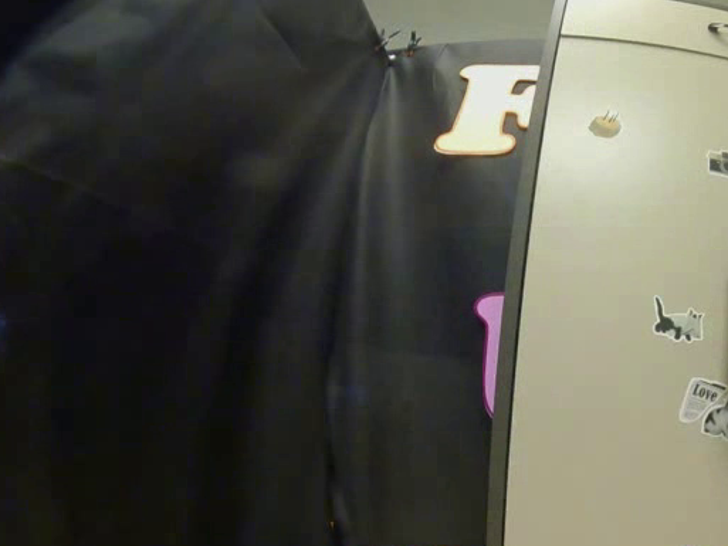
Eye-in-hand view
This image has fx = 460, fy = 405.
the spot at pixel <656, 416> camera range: 30.3 centimetres
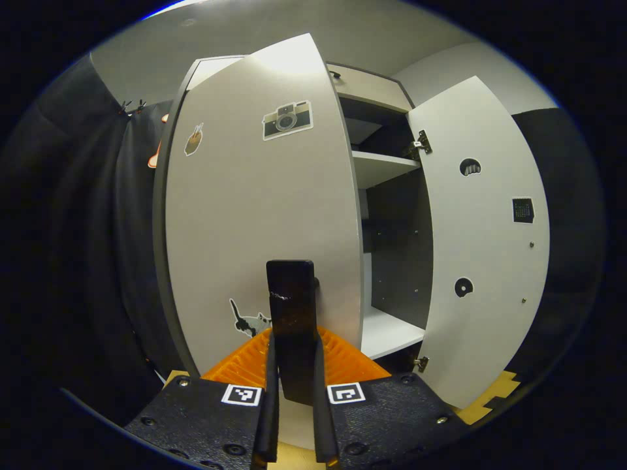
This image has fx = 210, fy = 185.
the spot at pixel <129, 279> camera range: 47.5 centimetres
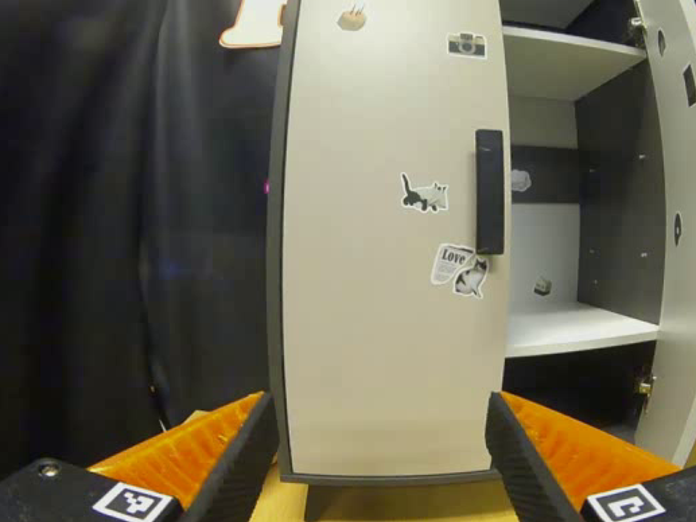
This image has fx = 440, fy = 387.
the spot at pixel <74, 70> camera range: 53.9 centimetres
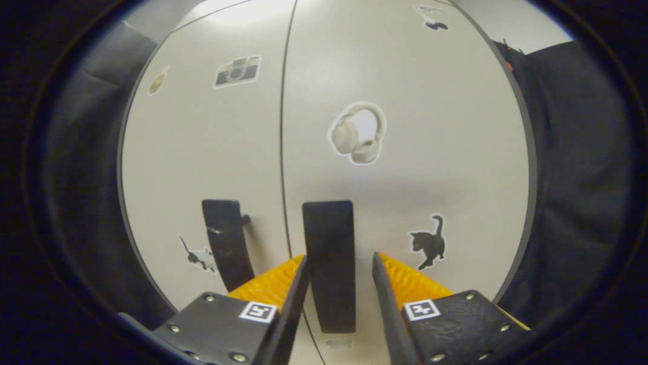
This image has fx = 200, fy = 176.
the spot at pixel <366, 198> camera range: 15.2 centimetres
